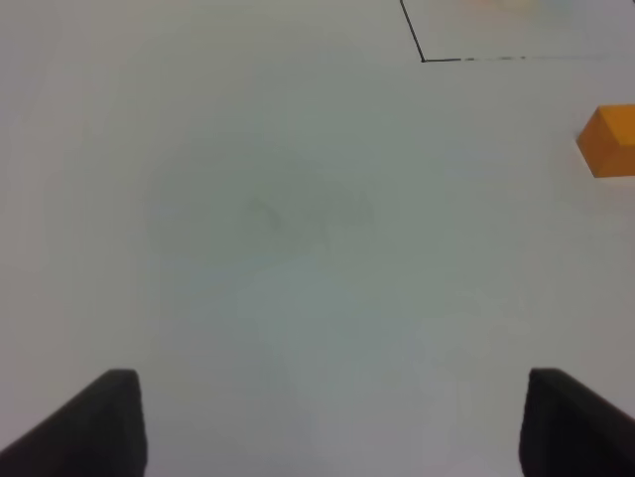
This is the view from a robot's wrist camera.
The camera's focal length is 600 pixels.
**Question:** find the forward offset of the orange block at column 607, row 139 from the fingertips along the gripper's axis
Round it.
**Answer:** 32 centimeters

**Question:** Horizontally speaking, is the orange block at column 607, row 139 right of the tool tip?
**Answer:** yes

